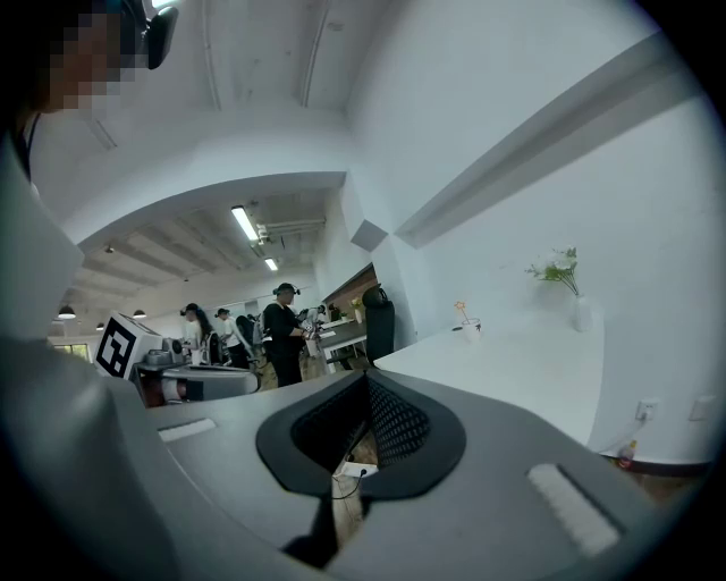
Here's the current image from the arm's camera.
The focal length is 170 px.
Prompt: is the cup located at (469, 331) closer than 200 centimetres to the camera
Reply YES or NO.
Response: YES.

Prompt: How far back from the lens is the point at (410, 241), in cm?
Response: 125.1 centimetres.

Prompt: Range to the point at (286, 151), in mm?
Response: 1160 millimetres.

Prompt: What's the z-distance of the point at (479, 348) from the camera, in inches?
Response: 23.0 inches.

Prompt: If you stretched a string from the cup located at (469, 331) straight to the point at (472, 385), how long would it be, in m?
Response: 0.308 metres.

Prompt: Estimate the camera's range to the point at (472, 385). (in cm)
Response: 40.0 centimetres.

